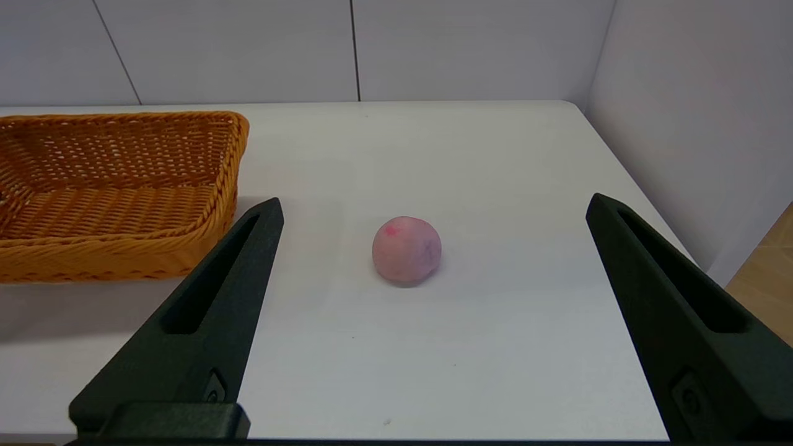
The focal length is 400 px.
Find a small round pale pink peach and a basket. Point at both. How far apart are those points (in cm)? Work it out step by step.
Small round pale pink peach: pixel (406, 246), depth ~ 31.7 cm
Basket: pixel (119, 180), depth ~ 44.1 cm
Gap across the image ~ 32.2 cm
Depth gap = 44.1 - 31.7 = 12.4 cm
Straight-line distance = sqrt(gap across the image**2 + depth gap**2) = sqrt(32.2**2 + 12.4**2) = 34.5 cm
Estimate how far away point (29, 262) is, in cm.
29.2
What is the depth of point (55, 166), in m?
0.427
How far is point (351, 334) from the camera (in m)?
0.306
